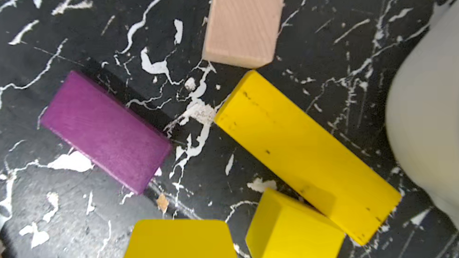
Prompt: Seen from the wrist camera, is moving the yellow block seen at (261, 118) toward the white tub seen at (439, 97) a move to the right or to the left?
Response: Right.

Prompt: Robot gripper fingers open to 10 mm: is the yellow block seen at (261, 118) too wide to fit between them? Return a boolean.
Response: True

